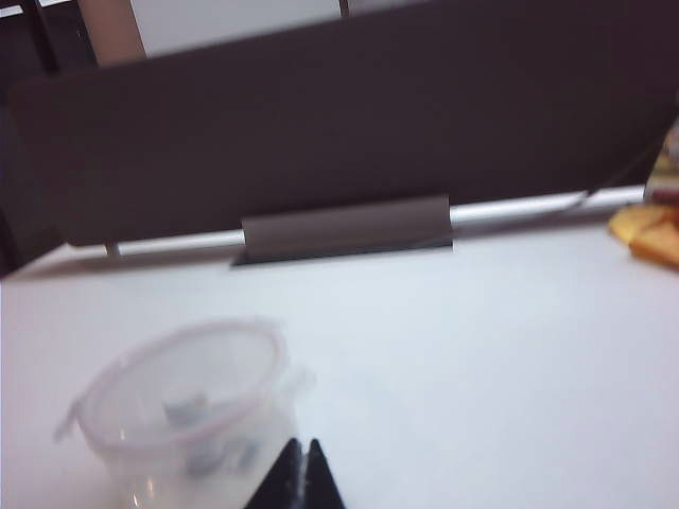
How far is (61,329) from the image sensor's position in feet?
2.322

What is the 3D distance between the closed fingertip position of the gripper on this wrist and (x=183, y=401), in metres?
0.316

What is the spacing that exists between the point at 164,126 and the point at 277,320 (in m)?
0.443

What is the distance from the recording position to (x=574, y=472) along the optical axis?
335mm

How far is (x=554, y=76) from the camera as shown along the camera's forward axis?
72.3 cm

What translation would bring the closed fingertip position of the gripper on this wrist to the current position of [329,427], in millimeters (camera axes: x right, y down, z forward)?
(-5, 114, 321)

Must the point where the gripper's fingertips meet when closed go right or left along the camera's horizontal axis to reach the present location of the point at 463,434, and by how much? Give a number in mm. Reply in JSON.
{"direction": "right", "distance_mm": 102}

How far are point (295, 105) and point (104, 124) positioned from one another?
0.350 metres

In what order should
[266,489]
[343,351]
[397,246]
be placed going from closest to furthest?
[266,489] < [343,351] < [397,246]

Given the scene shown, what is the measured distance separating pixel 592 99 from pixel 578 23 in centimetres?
11.1

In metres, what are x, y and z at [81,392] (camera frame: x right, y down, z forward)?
(-0.290, 0.154, 0.533)

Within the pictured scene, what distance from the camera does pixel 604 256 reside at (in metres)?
0.626

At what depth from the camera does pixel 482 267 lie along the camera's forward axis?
654mm

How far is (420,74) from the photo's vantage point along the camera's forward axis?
0.745 meters

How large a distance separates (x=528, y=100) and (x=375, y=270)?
354 mm

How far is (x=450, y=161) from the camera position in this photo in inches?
31.47

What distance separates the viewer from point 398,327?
21.69 inches

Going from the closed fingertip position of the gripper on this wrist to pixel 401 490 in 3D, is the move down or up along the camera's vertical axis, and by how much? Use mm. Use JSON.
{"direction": "down", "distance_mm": 132}

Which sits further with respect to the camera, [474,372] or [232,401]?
[474,372]

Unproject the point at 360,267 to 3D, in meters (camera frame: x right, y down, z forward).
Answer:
(0.022, 0.022, 0.726)

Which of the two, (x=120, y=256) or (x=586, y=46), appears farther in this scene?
(x=120, y=256)

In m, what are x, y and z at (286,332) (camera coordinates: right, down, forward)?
(-0.071, 0.096, 0.584)

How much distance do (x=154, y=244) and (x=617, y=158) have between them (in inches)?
35.00

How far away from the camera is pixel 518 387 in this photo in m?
0.423

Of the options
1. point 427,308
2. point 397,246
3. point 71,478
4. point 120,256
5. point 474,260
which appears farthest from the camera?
point 120,256

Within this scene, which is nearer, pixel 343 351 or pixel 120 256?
pixel 343 351

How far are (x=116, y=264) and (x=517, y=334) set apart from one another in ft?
2.539
